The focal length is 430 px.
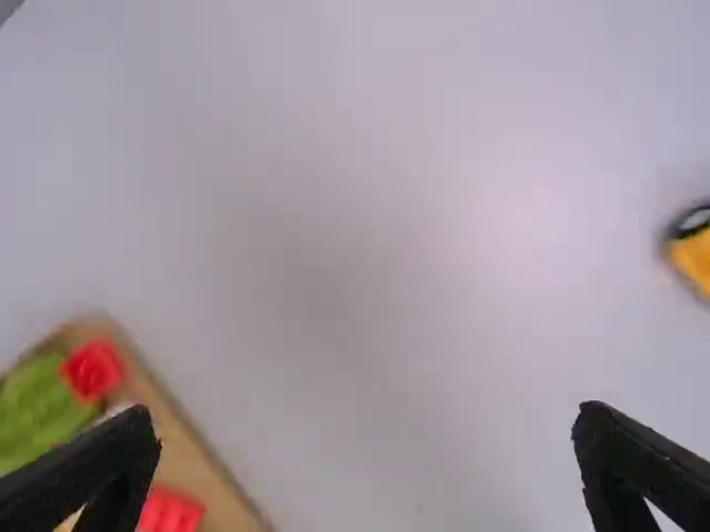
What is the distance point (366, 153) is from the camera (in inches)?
10.66

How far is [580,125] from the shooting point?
25.4cm

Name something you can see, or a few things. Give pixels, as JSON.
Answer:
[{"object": "chassis", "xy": [693, 253]}]

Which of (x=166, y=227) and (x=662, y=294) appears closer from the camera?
(x=662, y=294)

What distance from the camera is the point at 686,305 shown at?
0.851 feet

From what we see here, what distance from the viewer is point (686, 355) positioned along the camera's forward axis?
0.863ft

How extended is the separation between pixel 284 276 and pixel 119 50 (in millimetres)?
184

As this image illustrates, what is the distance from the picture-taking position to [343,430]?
0.970 feet

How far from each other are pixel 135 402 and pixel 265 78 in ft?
0.787

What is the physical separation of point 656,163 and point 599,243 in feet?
0.181

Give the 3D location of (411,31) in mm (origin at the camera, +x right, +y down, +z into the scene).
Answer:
(28, -144, 259)

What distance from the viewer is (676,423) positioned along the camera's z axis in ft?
0.883

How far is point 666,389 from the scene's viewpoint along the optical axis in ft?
0.876

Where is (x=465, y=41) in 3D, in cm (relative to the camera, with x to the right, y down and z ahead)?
(6.0, -13.6, 25.6)

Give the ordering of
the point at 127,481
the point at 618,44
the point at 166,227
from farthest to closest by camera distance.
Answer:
the point at 166,227 > the point at 618,44 > the point at 127,481

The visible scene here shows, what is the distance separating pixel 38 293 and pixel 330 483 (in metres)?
0.250

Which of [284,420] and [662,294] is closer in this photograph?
[662,294]

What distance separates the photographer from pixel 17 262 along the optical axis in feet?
1.013
